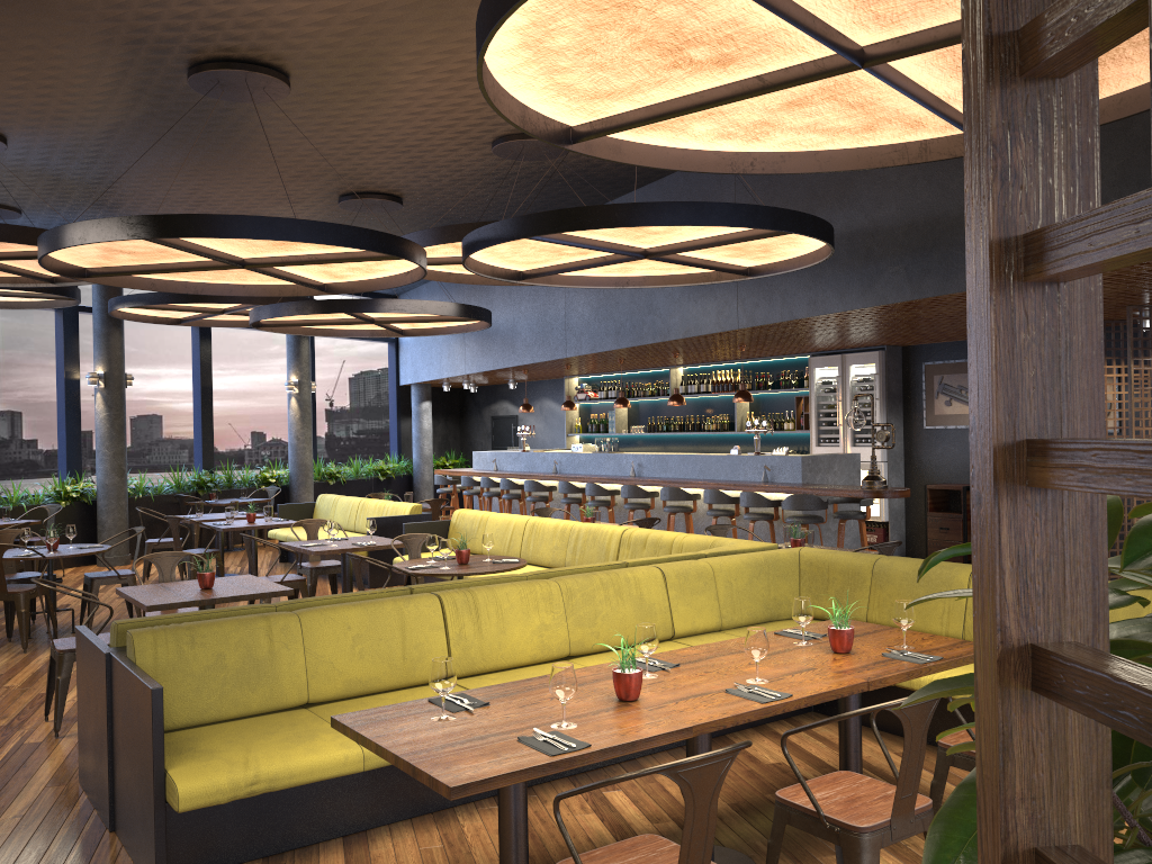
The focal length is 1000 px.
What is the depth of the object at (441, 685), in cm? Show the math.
Opposite edges: (443, 658), (443, 720)
Physical span ≈ 21.7 cm
Span in the image = 720 - 658 = 62 px
Depth = focal length × physical span / span in the image = 1000 × 21.7 / 62 = 350.0 cm
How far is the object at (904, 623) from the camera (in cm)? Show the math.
Opposite edges: (905, 600), (900, 650)
Physical span ≈ 21.9 cm
Span in the image = √((905 - 900)² + (650 - 600)²) = 50 px
Depth = focal length × physical span / span in the image = 1000 × 21.9 / 50 = 438.0 cm
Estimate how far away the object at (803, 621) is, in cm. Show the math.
Opposite edges: (798, 597), (805, 645)
Physical span ≈ 22.2 cm
Span in the image = √((805 - 798)² + (645 - 597)²) = 49 px
Depth = focal length × physical span / span in the image = 1000 × 22.2 / 49 = 453.1 cm
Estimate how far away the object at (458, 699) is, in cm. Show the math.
Opposite edges: (427, 700), (489, 704)
Physical span ≈ 22.6 cm
Span in the image = √((489 - 427)² + (704 - 700)²) = 62 px
Depth = focal length × physical span / span in the image = 1000 × 22.6 / 62 = 364.5 cm
